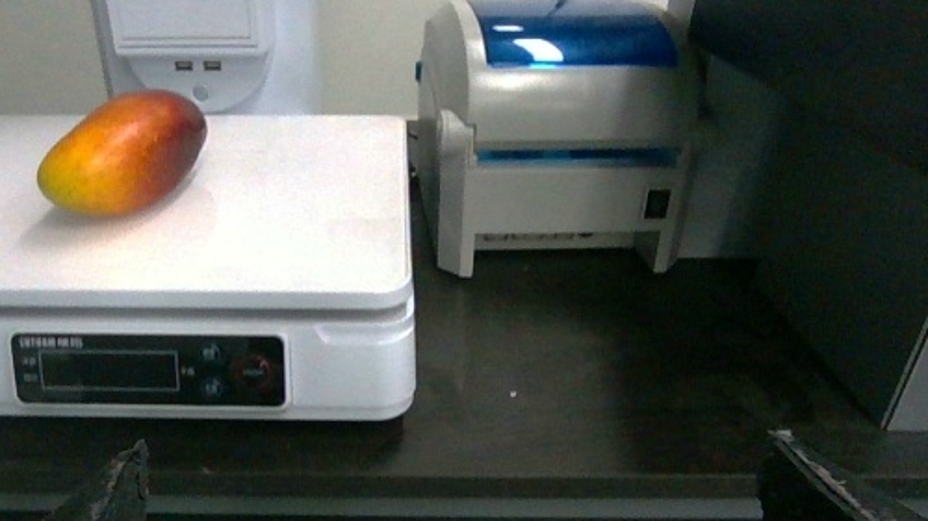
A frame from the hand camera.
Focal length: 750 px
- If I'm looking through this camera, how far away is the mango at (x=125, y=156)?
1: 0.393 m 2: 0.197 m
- 1
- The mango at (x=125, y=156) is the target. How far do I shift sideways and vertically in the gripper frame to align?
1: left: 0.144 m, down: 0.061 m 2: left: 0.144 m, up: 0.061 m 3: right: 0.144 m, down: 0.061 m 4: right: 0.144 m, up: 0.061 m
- 1
